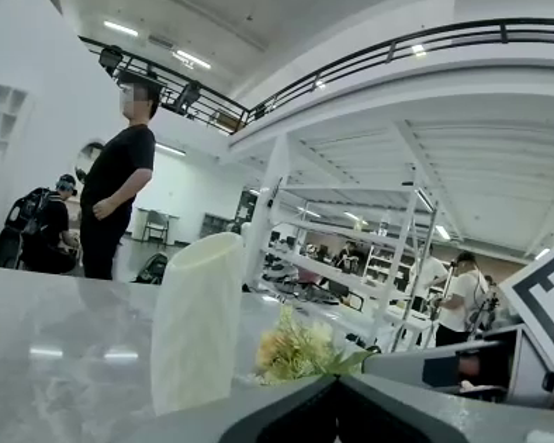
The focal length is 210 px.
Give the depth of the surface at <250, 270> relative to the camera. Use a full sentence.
In this image, the depth of the surface at <250, 270> is roughly 2.93m.
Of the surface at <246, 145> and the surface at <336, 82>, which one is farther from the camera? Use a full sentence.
Depth comparison of the surface at <336, 82> and the surface at <246, 145>: the farther is the surface at <246, 145>.
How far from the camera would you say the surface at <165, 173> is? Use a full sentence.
The surface at <165, 173> lies at roughly 5.25m from the camera.
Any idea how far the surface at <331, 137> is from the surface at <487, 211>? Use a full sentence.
A string stretched from the surface at <331, 137> to the surface at <487, 211> would measure 3.32m.
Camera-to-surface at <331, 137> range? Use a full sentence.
The range from the camera to the surface at <331, 137> is 3.19m.
